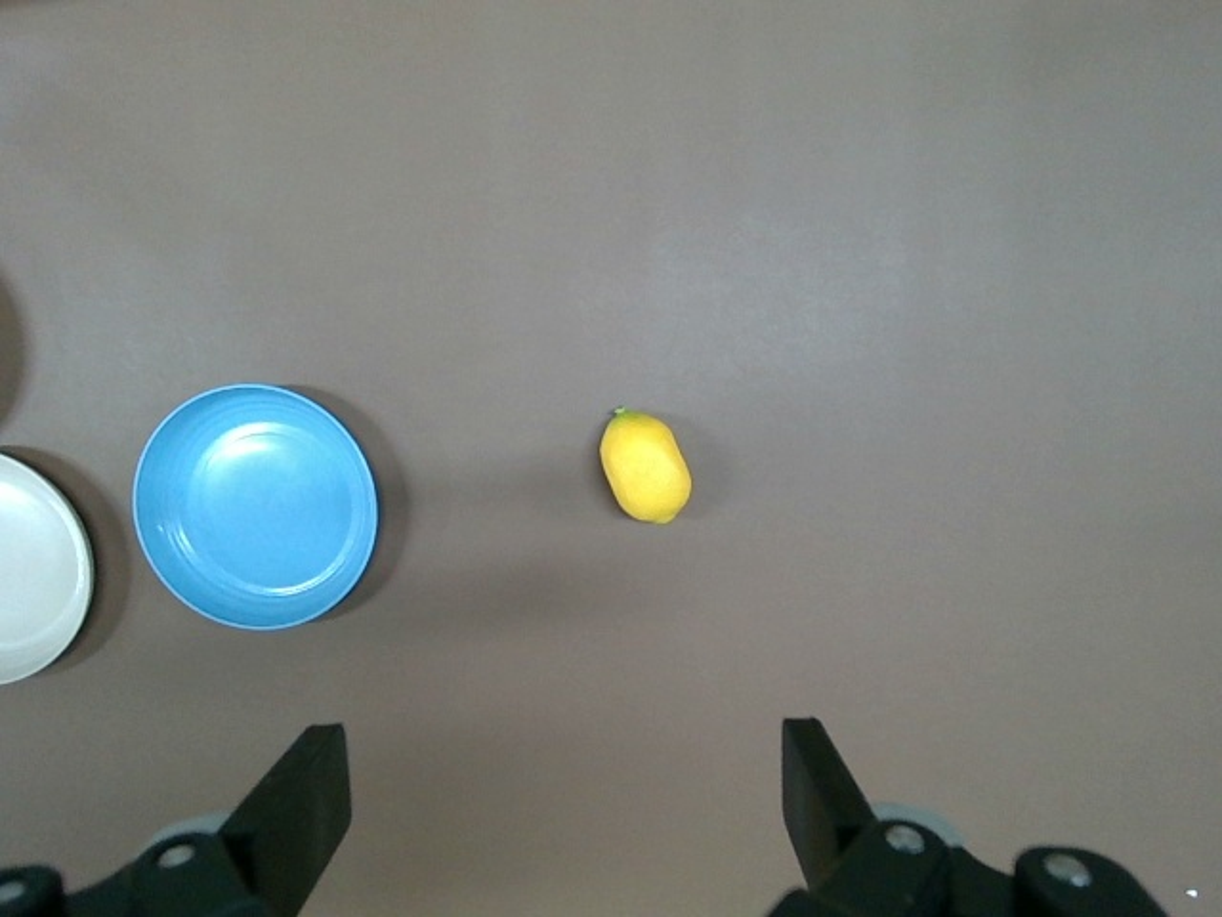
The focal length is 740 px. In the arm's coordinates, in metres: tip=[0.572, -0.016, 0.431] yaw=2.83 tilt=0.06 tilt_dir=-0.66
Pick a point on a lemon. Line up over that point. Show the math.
Lemon: at (646, 472)
Where the gripper would land: (624, 494)
Offset right in the picture ≈ 0.016 m
Offset up in the picture ≈ 0.016 m
Picture right, in the arm's axes = (cos(yaw), sin(yaw)) = (cos(2.83), sin(2.83)) = (-0.952, 0.307)
Picture up, in the arm's axes = (-sin(yaw), cos(yaw)) = (-0.307, -0.952)
Move = offset right · picture right + offset up · picture up = 0.016 · (-0.952, 0.307) + 0.016 · (-0.307, -0.952) = (-0.020, -0.010) m
Goal = tip + move = (0.572, -0.016) + (-0.020, -0.010) = (0.552, -0.026) m
Distance to move = √((-0.020)² + (-0.010)²) = 0.022 m
Lined up before moving (within 0.02 m)? 0.022 ≥ 0.02, so no
